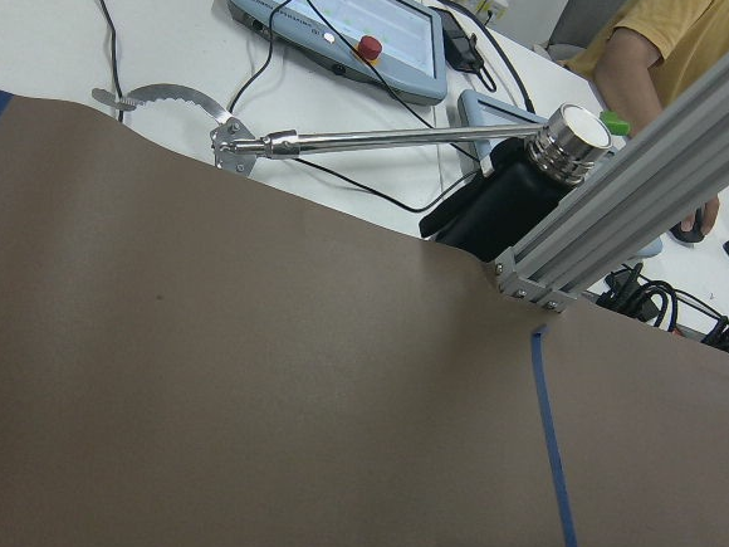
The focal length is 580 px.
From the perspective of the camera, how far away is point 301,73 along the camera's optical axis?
0.70 m

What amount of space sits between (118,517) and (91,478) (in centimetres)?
2.2

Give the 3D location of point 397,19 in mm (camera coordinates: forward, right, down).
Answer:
(838, 47, -361)

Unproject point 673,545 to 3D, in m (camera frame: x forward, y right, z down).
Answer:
(0.404, 0.214, 0.189)

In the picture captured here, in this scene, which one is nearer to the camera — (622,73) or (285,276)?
(285,276)

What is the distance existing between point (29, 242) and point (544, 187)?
0.35 metres

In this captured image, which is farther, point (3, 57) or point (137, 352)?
point (3, 57)

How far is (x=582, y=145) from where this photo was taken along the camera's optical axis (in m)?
0.42

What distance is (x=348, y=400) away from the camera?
35.0cm

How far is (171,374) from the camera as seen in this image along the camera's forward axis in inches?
12.11

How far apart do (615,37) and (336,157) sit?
769mm

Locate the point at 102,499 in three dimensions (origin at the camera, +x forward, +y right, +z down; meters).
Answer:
(0.259, -0.118, 0.102)

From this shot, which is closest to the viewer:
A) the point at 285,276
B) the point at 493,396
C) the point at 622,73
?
the point at 285,276

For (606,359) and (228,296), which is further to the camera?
(606,359)

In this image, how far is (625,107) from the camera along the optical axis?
1067 mm

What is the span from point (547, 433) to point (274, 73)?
0.49 metres

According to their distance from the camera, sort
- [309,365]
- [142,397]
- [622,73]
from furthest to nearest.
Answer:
[622,73] > [309,365] > [142,397]

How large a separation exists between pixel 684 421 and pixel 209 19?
0.64 m

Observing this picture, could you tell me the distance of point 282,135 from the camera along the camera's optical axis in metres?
0.55

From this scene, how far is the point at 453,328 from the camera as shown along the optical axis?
1.397ft

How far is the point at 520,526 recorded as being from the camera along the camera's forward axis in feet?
1.17

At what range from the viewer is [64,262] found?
0.31 meters

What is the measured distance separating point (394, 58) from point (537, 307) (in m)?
0.43
